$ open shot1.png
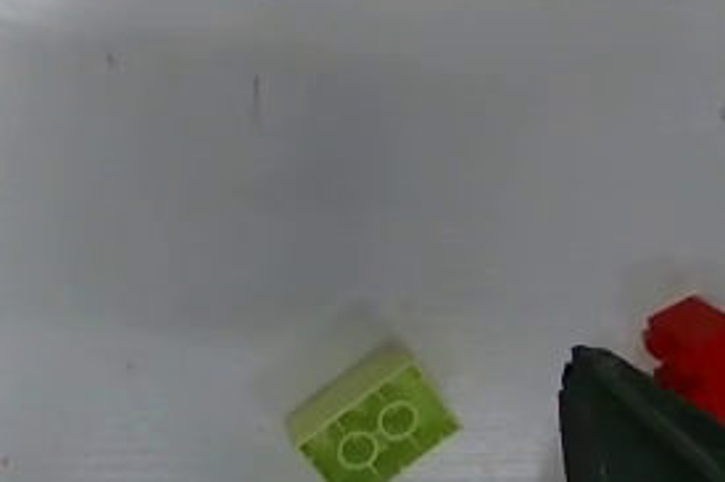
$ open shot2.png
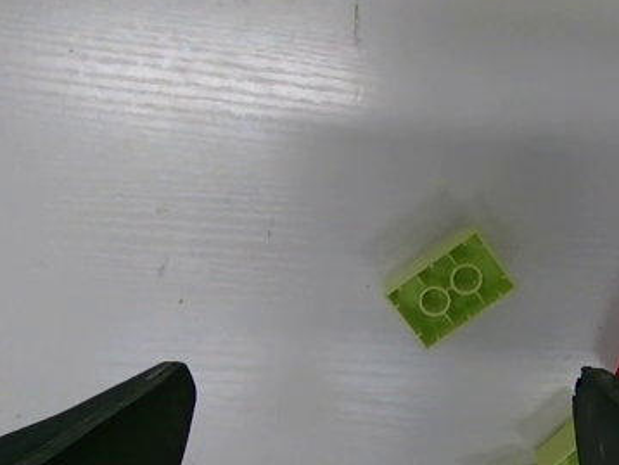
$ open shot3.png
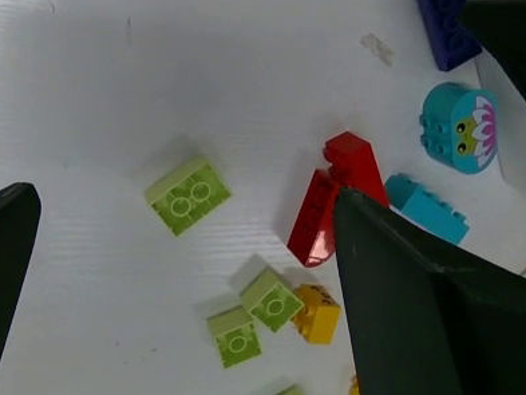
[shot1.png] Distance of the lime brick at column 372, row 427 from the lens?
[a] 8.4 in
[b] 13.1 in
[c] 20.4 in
b

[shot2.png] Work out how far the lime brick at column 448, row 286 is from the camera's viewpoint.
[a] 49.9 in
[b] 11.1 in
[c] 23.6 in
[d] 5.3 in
b

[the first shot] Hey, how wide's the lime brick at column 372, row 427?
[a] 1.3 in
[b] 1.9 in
b

